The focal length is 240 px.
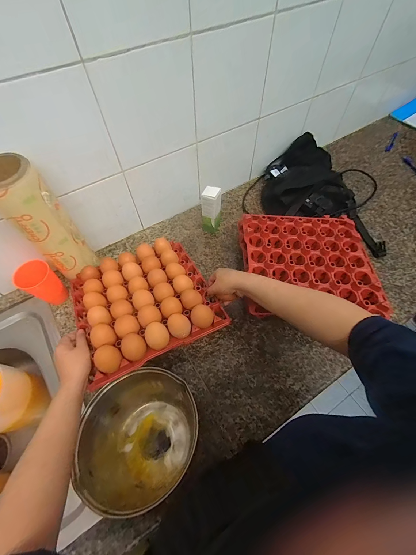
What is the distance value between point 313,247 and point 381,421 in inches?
15.73

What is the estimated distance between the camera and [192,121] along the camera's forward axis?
0.583 meters

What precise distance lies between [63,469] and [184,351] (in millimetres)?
287

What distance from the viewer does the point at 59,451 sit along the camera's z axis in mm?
331

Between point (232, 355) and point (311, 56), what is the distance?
816 mm

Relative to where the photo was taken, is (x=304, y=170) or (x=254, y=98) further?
(x=304, y=170)

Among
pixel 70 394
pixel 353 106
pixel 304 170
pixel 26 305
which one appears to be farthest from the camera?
pixel 353 106

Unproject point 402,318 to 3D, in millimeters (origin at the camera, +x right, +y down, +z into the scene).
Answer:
(478, 101, 597)

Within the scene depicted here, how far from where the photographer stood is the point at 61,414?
35.9 cm

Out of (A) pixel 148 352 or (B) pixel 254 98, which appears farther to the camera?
(B) pixel 254 98

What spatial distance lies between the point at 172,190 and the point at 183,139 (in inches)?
5.25

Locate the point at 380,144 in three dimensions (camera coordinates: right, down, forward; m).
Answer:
(0.659, -0.506, 0.938)

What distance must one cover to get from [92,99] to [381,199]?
2.812 ft

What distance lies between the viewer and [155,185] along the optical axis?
0.650m

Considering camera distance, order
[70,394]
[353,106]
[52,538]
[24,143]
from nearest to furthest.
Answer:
[52,538] → [70,394] → [24,143] → [353,106]

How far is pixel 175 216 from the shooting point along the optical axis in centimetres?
77.4

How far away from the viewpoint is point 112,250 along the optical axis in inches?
27.87

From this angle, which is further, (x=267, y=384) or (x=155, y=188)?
(x=155, y=188)

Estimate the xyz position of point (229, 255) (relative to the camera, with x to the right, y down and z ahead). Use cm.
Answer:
(6.0, -6.3, 69.5)

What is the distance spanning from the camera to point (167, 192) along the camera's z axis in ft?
2.261

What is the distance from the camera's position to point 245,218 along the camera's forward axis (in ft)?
2.052

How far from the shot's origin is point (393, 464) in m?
0.304

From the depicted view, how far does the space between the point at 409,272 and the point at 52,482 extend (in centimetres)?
87.0
